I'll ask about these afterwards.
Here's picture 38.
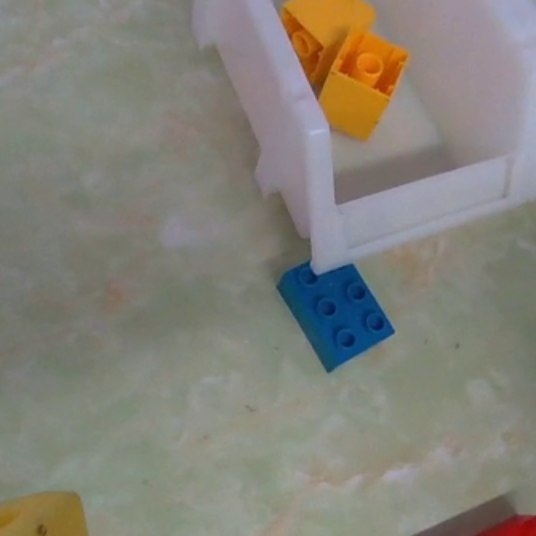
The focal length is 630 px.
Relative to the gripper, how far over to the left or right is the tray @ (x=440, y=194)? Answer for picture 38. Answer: 54mm right
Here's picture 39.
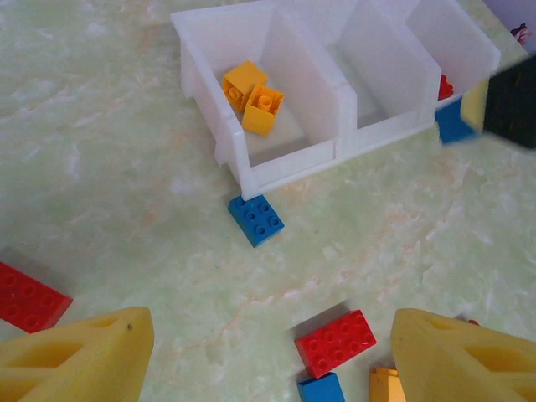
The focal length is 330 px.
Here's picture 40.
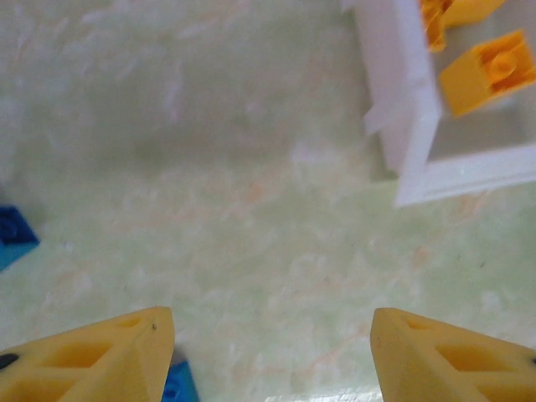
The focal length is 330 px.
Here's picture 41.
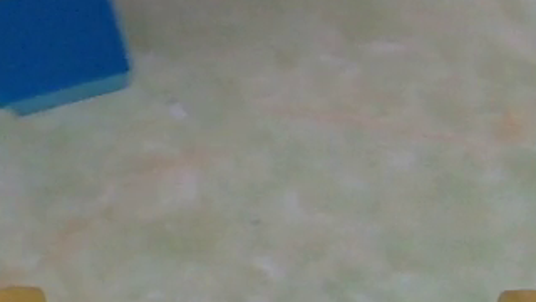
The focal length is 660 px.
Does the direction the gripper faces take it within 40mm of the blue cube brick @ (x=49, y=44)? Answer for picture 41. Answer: No
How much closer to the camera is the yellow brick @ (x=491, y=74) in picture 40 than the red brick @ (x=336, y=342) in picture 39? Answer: 91mm
